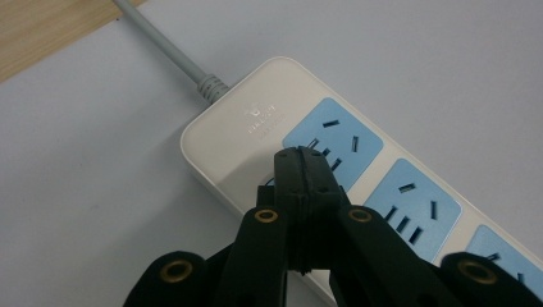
- So how far away from us is the surface at (245,88) in this picture in m? No need to be exact. Just the number.
= 0.12
- Is the surface at (19,59) nearer to the camera than the strip at (256,115), or the other way round?
= strip at (256,115)
